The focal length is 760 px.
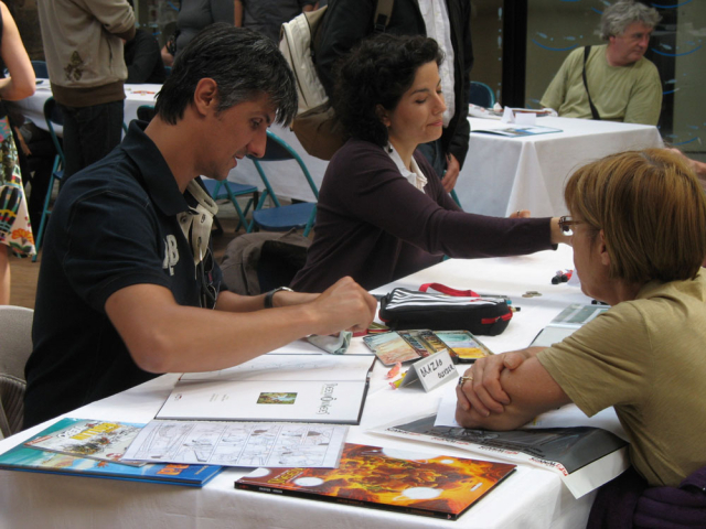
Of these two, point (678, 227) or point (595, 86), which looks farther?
point (595, 86)

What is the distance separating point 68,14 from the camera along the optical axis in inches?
147

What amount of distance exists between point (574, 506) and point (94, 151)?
3493 mm

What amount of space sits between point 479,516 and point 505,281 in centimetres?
113

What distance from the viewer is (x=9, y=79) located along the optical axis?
277cm

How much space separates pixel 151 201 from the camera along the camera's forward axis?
4.47 feet

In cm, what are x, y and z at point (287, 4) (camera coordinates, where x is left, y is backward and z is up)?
(46, -531, 182)

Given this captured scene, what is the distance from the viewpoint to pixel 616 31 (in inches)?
186

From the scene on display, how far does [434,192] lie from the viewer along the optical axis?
2346 millimetres

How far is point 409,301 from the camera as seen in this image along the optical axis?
5.14 ft

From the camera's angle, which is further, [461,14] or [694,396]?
[461,14]

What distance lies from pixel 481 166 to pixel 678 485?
268cm

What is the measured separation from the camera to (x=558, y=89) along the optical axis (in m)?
5.15

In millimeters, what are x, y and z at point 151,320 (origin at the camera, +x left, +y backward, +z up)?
(301, -1135, -83)

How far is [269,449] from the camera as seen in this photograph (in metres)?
1.00

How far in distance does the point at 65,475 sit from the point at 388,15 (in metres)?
2.15

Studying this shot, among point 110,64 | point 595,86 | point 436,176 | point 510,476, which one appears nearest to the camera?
point 510,476

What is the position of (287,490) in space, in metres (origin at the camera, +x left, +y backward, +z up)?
(0.08, -0.89, -0.27)

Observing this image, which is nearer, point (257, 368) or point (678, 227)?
point (678, 227)

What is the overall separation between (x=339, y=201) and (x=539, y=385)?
44.7 inches

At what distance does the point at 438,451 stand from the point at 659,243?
1.38 ft

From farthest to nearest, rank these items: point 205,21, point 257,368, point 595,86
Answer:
1. point 205,21
2. point 595,86
3. point 257,368

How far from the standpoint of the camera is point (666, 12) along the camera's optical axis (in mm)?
5938
